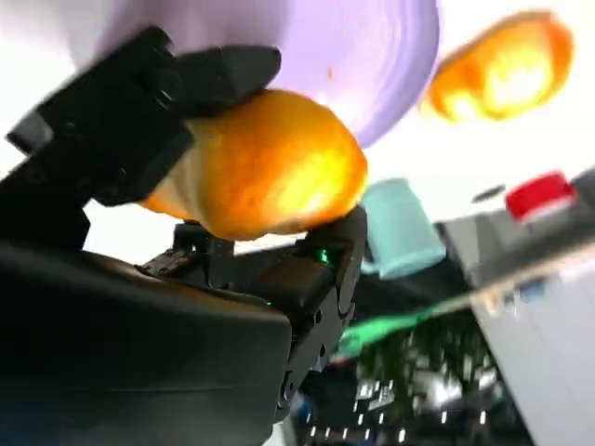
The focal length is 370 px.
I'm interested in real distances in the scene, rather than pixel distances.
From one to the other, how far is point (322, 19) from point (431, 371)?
4.34 m

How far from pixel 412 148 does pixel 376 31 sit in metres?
0.18

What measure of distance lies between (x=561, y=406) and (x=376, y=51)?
254.0 centimetres

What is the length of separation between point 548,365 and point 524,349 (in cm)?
13.9

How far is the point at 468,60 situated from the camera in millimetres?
243

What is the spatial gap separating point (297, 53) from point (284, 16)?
0.03 metres

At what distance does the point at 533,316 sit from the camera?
2.07 meters

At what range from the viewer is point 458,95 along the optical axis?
25.1 cm

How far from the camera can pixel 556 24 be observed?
9.16 inches

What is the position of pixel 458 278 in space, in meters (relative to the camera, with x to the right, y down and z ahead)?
(0.451, 0.145, 1.017)

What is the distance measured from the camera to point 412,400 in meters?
4.03

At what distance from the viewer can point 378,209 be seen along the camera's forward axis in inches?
15.94

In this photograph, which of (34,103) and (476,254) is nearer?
(34,103)

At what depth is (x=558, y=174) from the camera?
1.870 ft

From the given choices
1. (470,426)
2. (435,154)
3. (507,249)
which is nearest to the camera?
(435,154)

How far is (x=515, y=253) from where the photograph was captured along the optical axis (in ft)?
6.66

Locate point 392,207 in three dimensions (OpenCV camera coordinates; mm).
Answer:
(105, -21, 401)

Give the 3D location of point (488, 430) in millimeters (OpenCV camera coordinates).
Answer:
(2000, 2145, 3774)

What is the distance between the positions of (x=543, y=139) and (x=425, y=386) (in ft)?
13.48

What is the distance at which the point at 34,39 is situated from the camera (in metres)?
0.16

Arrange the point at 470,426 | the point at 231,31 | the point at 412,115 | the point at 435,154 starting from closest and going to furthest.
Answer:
the point at 231,31
the point at 412,115
the point at 435,154
the point at 470,426

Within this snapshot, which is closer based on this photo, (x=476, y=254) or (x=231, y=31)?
(x=231, y=31)

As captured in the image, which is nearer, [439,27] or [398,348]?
[439,27]
